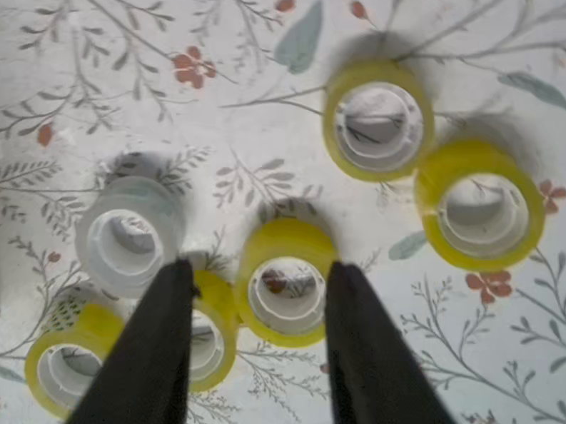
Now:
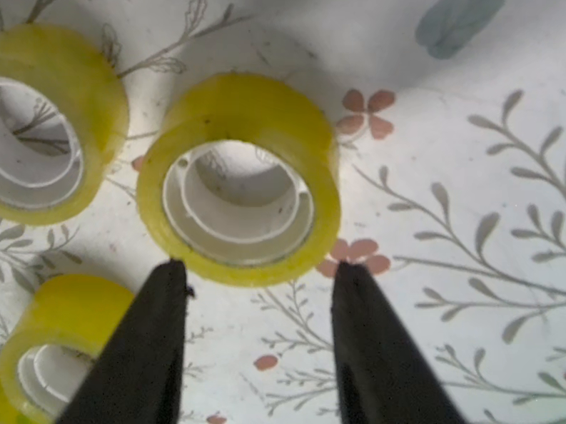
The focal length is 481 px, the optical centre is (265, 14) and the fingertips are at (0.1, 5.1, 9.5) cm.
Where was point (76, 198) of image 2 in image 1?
[392, 173]
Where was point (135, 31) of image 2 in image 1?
[451, 94]
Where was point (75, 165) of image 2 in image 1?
[400, 153]
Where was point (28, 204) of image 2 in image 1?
[357, 163]
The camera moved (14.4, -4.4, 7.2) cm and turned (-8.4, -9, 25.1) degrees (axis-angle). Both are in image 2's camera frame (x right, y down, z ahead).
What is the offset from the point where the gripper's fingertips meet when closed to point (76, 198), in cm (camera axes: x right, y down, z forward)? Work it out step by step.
Same point in image 1: (392, 173)
Lens distortion: small
Corrected for the turn = (392, 173) rotated by (8.4, 9, -25.1) degrees = (513, 21)
Shift in x = 513 - 76 = 437 px
Pixels from centre = 513 - 265 = 248 px
Depth = (focal length · move right - pixels from centre · move ahead) / shift = (481 · 14.4 - 248 · 7.2) / 437 = (6926.4 - 1785.6) / 437 = 5140.8 / 437 = 11.8 cm
Right of the camera ≈ -4.6 cm
Down from the camera ≈ 4.2 cm
Offset = (right, down, depth) - fingertips = (-4.6, 4.2, 11.8) - (0.1, 5.1, 9.5) = (-4.7, -0.9, 2.3) cm
If I closed now, would that point be between the fingertips? no
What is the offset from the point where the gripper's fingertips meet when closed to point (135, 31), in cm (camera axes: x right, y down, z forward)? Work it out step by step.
Same point in image 1: (451, 94)
Lens distortion: small
Corrected for the turn = (451, 94) rotated by (8.4, 9, -25.1) degrees = (544, -82)
Shift in x = 544 - 135 = 409 px
Pixels from centre = 544 - 265 = 279 px
Depth = (focal length · move right - pixels from centre · move ahead) / shift = (481 · 14.4 - 279 · 7.2) / 409 = (6926.4 - 2008.8) / 409 = 4917.6 / 409 = 12.0 cm
Right of the camera = (x - centre x) · depth / focal length = (135 - 265) · 12.0 / 481 = -3.2 cm
Down from the camera = (y - centre y) · depth / focal length = (31 - 14) · 12.0 / 481 = 0.4 cm
Offset = (right, down, depth) - fingertips = (-3.2, 0.4, 12.0) - (0.1, 5.1, 9.5) = (-3.3, -4.7, 2.5) cm
If I closed now, would that point be between the fingertips? no
